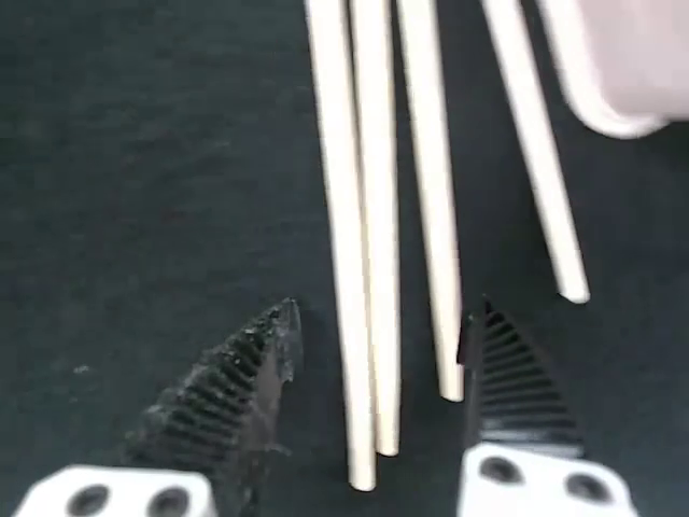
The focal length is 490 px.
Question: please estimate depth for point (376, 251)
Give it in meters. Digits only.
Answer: 0.127

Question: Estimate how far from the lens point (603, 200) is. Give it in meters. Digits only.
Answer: 0.140

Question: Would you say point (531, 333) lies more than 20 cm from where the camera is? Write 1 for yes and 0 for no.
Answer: 0

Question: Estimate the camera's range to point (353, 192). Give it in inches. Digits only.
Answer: 4.7

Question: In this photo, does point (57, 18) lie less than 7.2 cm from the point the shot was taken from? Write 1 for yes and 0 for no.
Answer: 0

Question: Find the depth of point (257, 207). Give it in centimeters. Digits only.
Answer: 11.8

